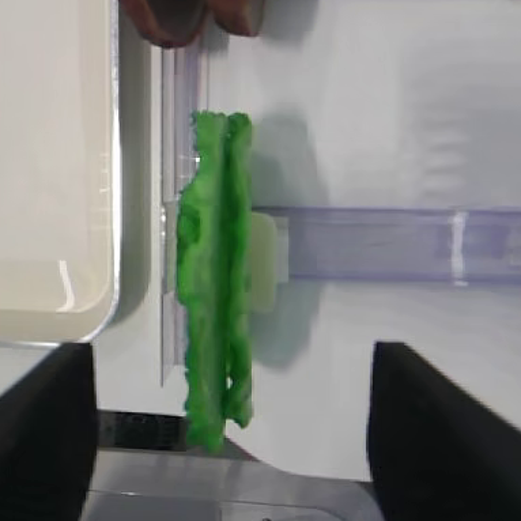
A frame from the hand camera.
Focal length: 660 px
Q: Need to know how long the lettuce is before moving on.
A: 11 cm.
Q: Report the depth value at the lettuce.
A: 20 cm.
